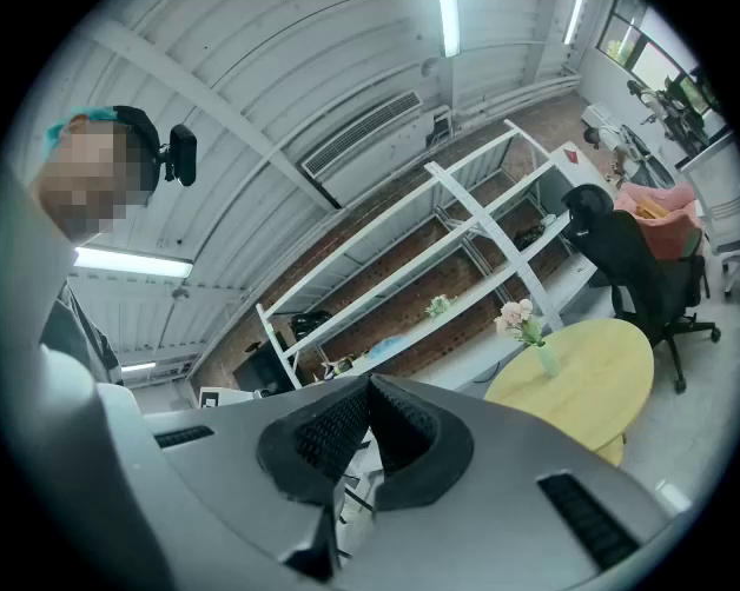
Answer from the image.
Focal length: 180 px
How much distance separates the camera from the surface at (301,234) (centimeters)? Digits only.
233.1
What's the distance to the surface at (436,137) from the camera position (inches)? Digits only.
64.0
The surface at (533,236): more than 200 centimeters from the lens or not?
no
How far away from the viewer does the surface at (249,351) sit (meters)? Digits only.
1.880
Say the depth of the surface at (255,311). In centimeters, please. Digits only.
240.8
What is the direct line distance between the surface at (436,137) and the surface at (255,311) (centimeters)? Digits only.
340.1
